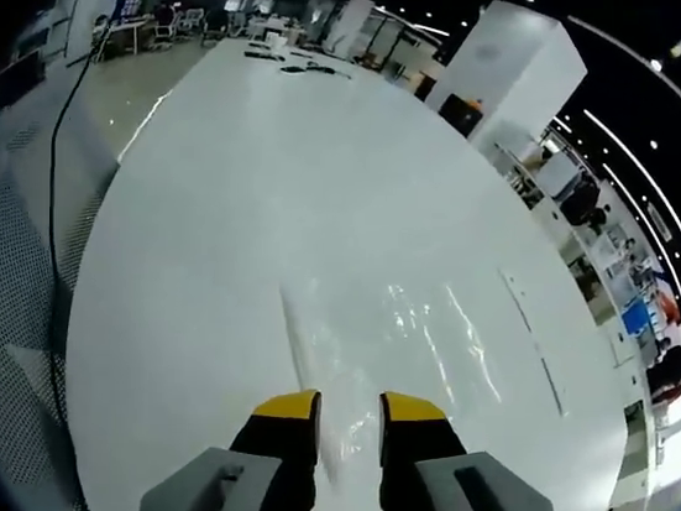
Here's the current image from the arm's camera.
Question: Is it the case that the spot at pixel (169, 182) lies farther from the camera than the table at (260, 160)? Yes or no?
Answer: no

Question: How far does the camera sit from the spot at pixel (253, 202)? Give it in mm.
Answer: 271mm

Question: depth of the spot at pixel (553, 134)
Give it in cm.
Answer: 392.2cm

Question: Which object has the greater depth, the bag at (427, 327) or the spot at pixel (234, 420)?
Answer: the bag at (427, 327)

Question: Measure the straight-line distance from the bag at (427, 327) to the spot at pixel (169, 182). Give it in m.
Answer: 0.325m

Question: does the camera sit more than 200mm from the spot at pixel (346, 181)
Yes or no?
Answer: yes

